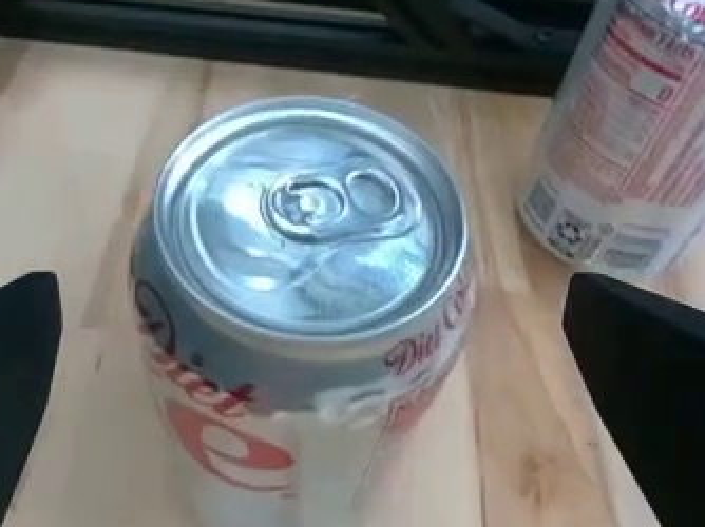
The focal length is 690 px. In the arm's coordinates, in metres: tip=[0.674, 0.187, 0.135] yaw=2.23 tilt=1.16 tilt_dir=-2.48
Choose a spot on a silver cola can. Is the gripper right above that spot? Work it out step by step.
Silver cola can: at (302, 315)
Spot straight below the gripper: (332, 309)
Error right in the image ~ -0.005 m
Error up in the image ~ -0.003 m
Image right, in the arm's axes = (cos(yaw), sin(yaw)) = (cos(2.23), sin(2.23)) = (-0.612, 0.790)
Image up, in the arm's axes = (-sin(yaw), cos(yaw)) = (-0.790, -0.612)
Move = error right * image right + error up * image up = -0.005 * (-0.612, 0.790) + (-0.003) * (-0.790, -0.612) = (0.005, -0.002) m
New position = tip + move = (0.674, 0.187) + (0.005, -0.002) = (0.679, 0.185) m
Distance to move = sqrt(0.005**2 + (-0.002)**2) = 0.005 m
Lined up (within 0.02 m)? 0.005 < 0.02, so yes
